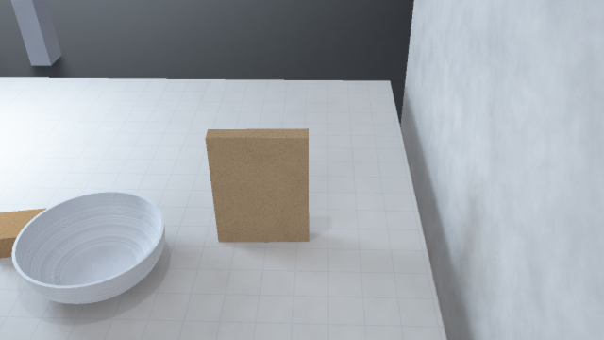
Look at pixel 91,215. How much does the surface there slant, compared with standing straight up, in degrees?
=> approx. 30°
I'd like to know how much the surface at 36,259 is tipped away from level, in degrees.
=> approx. 53°
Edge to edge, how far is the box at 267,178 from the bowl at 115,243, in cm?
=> approx. 7.2 centimeters
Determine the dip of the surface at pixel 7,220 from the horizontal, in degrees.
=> approx. 0°
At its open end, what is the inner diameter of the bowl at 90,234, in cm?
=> approx. 18.9 centimeters
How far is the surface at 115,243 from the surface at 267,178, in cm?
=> approx. 26.1 centimeters
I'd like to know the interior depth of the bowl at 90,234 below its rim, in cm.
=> approx. 6.6 centimeters
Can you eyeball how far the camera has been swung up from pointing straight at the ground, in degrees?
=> approx. 55°
